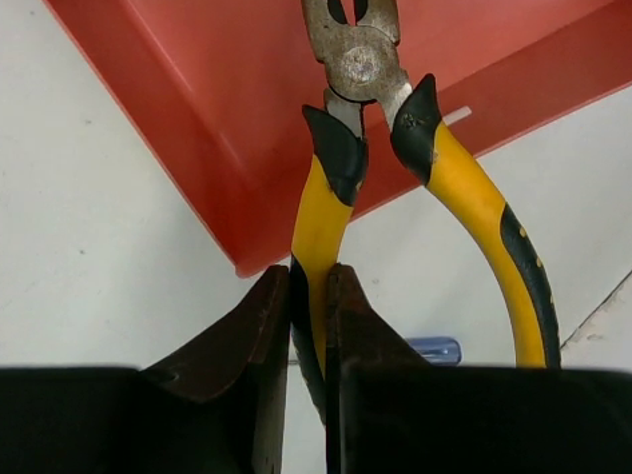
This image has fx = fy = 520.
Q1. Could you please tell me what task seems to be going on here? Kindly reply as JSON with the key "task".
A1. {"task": "moving a hand tool at a red container"}

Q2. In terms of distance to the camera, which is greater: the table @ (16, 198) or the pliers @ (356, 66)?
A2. The table

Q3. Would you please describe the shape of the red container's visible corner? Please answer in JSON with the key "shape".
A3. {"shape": "roughly right-angled, with straight sides"}

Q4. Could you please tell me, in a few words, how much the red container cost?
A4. Can't tell from the photo.

